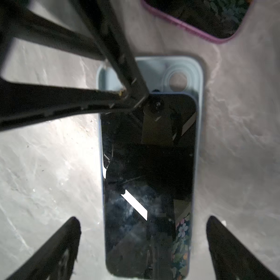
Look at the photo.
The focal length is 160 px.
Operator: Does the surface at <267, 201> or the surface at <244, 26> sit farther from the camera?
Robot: The surface at <267, 201> is the more distant one.
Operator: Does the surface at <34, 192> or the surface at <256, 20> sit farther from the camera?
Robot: The surface at <34, 192> is the more distant one.
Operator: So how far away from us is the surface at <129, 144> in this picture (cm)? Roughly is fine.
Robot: Depth: 13 cm.
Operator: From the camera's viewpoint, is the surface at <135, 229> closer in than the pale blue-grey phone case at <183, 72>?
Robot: No.
